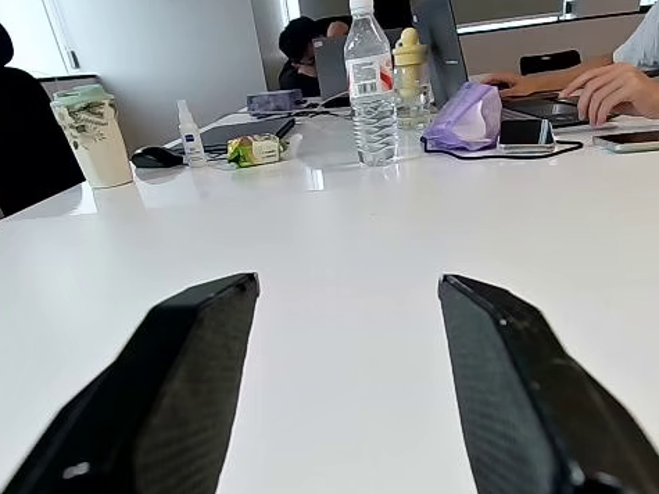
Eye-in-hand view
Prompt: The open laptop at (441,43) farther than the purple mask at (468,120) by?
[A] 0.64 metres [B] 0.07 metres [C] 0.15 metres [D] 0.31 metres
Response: [C]

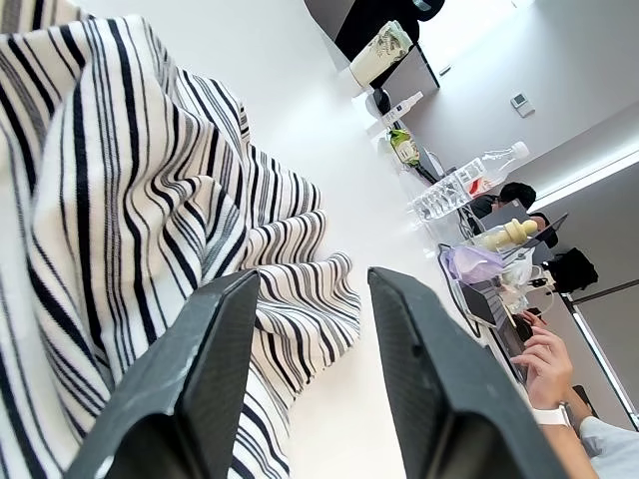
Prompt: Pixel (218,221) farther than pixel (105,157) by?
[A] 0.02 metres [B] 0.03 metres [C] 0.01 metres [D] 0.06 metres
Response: [D]

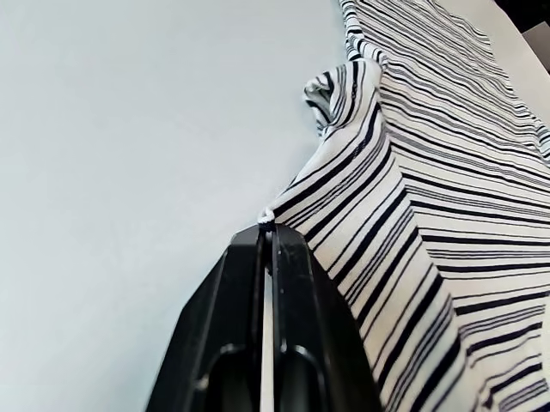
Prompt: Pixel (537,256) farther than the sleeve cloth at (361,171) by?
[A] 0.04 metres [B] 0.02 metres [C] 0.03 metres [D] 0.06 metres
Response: [D]

